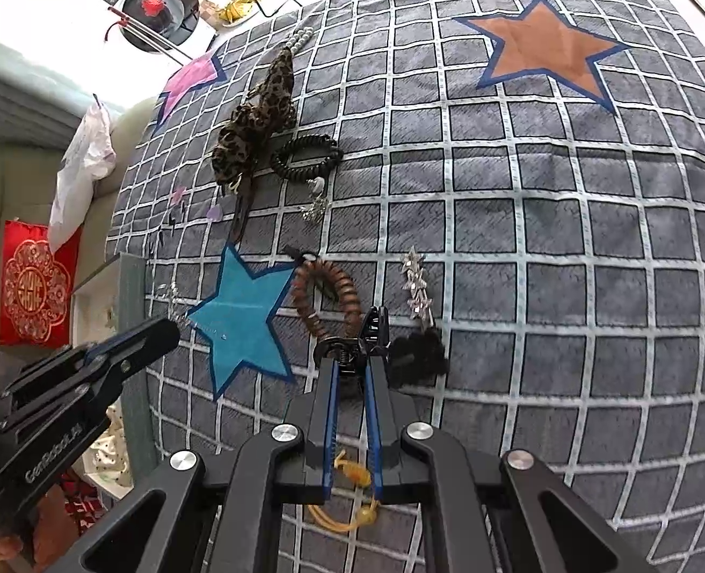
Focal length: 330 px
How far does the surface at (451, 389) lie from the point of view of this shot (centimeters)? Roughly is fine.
I'd say 17 centimeters.
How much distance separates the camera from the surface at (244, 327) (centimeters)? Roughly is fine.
Estimated at 24 centimeters.
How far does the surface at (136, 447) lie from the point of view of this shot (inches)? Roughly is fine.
I'd estimate 10 inches.
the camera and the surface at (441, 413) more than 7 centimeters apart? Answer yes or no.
yes
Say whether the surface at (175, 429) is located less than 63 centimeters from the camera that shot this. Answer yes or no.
yes
